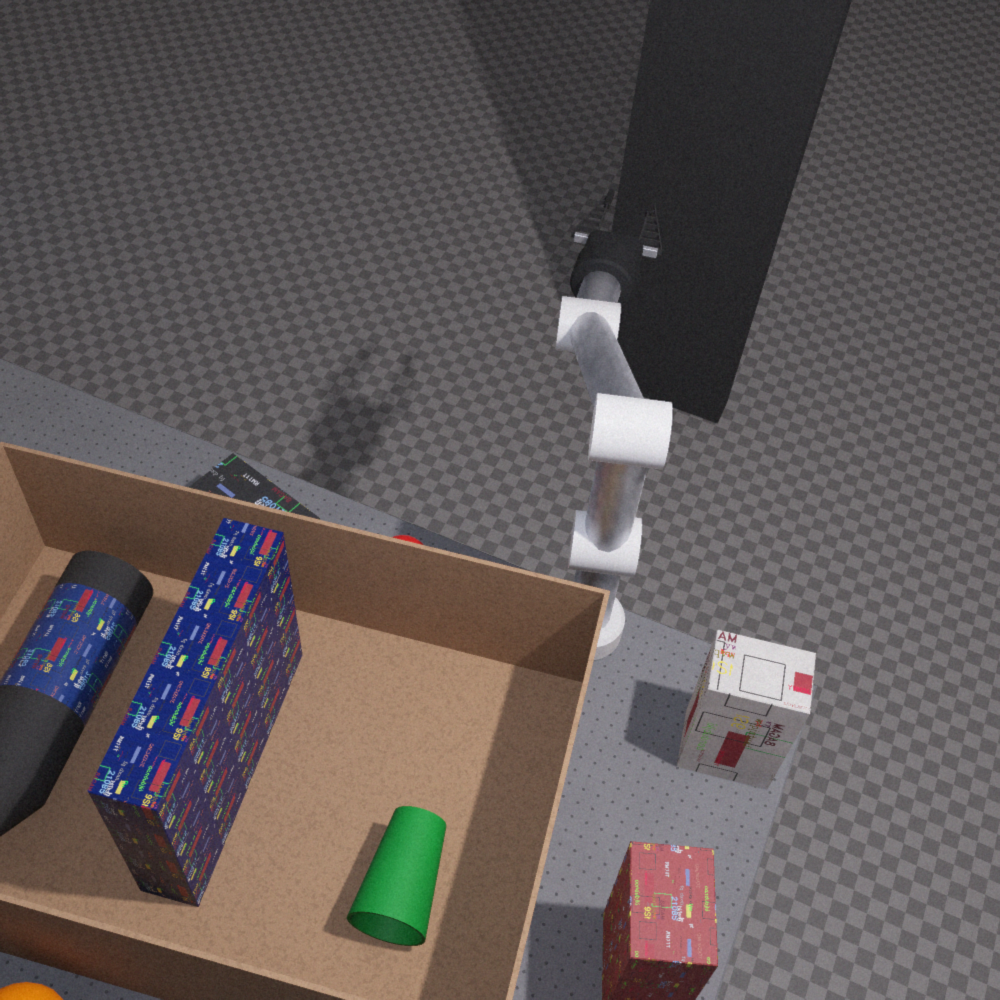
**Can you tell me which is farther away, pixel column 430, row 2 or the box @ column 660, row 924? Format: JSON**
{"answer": "pixel column 430, row 2"}

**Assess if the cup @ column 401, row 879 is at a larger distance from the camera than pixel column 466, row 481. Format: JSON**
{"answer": false}

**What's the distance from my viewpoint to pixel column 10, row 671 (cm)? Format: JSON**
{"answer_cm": 111.5}

